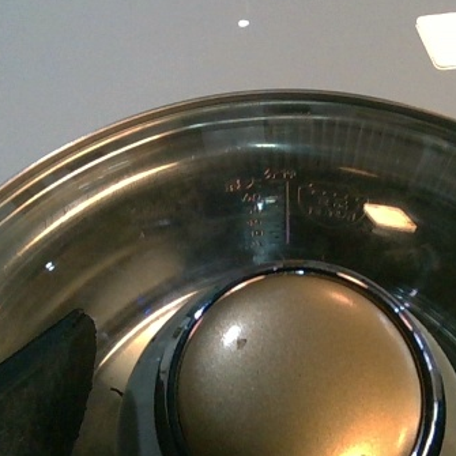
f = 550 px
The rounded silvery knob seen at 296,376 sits 1.8 centimetres from the gripper's fingertips.
